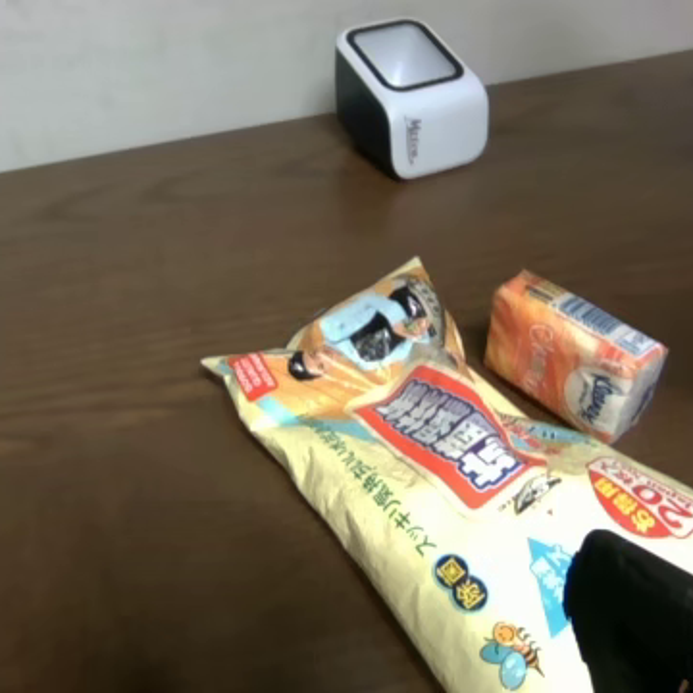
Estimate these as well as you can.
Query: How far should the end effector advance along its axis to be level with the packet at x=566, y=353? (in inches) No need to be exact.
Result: The packet at x=566, y=353: 7 in.
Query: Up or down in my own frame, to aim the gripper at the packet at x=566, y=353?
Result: Move the gripper down.
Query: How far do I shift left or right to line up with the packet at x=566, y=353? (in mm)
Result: Looks like 137 mm right.
